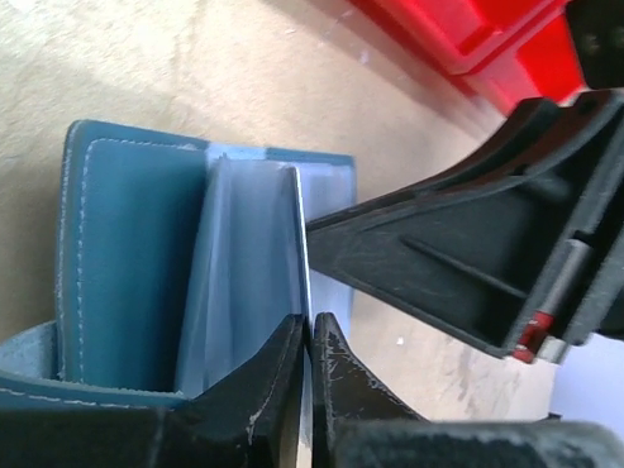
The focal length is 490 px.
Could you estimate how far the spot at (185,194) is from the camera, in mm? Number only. 142
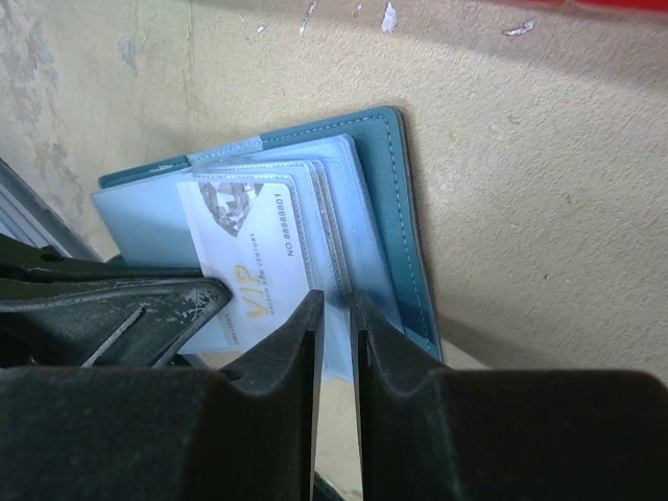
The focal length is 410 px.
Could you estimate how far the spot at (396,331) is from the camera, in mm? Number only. 102
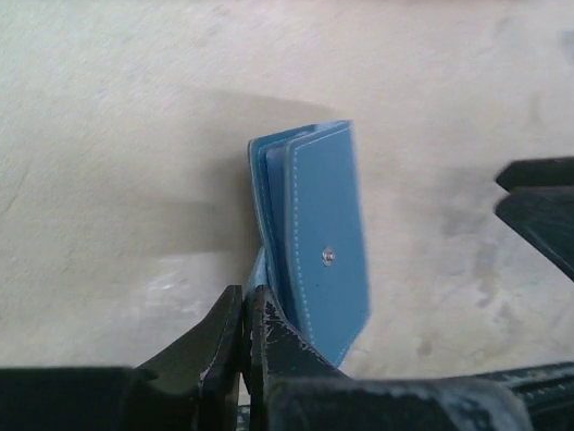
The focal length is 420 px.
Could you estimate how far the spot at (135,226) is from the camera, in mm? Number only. 175
